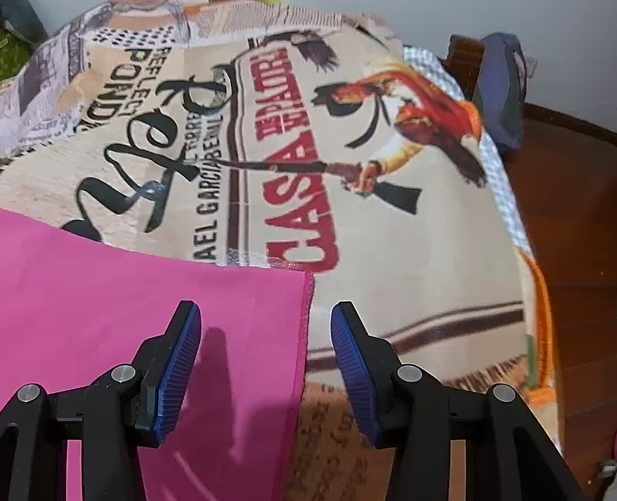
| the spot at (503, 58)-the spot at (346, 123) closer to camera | The spot at (346, 123) |
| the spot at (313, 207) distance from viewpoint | 18.8 cm |
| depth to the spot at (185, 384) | 9.1 cm |
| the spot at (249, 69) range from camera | 27.5 cm |
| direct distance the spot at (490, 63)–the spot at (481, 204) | 110.2 cm |
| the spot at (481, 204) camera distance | 19.1 cm |
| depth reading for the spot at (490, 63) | 91.0 cm |
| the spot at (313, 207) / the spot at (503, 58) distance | 117.7 cm |
